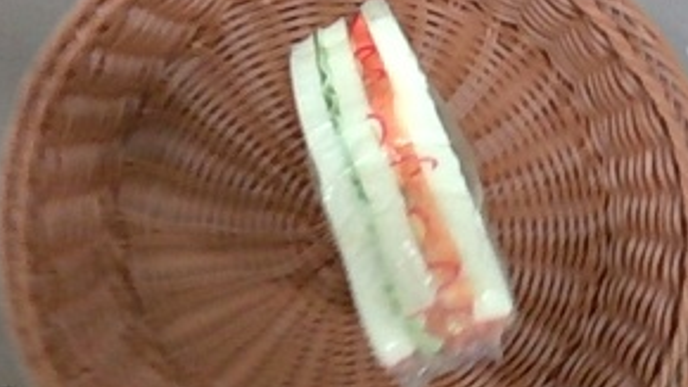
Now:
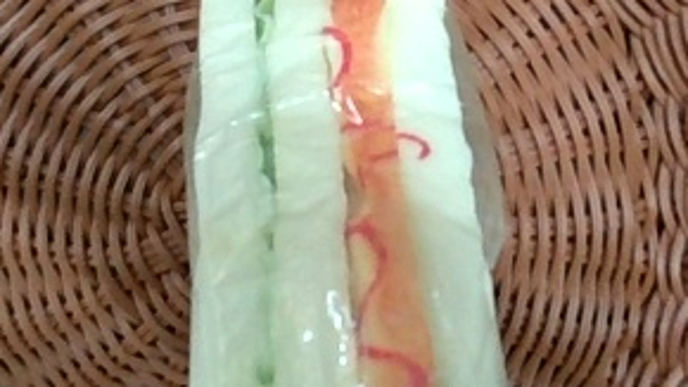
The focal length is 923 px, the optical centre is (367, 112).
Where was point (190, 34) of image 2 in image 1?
[294, 130]
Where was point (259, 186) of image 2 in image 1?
[360, 204]
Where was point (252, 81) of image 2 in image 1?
[340, 153]
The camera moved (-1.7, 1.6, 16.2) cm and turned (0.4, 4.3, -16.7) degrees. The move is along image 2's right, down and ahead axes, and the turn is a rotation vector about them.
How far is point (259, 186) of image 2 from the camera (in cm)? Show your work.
Match in image 1: (360, 204)
Lens distortion: small
With the camera's turn undone = (360, 204) rotated by (-0.4, -4.3, 16.7) degrees = (264, 195)
Disparity in y = 195 - 186 = 9 px, too small to triangulate
Estimated depth: about 15.3 cm
